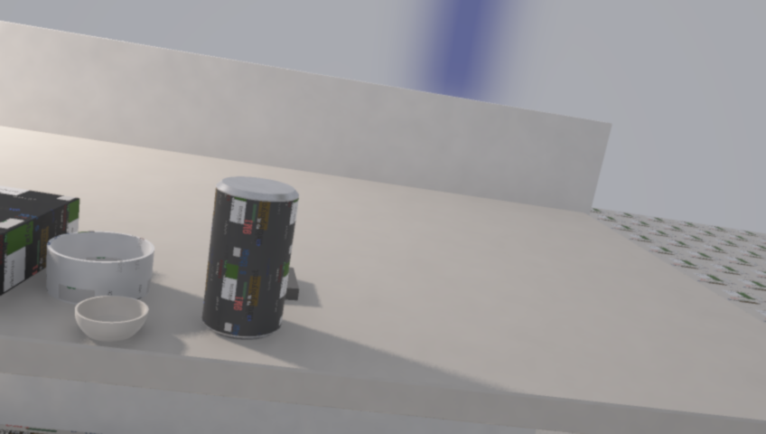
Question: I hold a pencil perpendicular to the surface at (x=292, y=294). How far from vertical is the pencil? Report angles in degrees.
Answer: 90

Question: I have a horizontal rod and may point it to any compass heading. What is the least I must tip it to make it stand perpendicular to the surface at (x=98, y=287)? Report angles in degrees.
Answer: 2

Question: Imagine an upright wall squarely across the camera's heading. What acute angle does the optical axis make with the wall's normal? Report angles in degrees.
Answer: 13

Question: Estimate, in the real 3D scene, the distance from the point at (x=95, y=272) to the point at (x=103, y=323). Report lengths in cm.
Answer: 7

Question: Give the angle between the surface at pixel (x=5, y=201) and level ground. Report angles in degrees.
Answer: 0

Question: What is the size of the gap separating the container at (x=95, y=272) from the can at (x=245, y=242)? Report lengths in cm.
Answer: 6

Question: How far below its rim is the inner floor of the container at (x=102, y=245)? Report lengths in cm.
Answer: 3

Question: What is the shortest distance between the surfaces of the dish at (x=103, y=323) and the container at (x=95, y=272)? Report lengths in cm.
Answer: 2

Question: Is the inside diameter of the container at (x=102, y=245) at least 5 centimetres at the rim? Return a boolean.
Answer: True

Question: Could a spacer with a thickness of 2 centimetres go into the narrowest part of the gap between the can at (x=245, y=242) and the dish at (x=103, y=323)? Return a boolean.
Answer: True

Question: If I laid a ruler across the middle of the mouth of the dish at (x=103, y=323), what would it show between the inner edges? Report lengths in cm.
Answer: 5

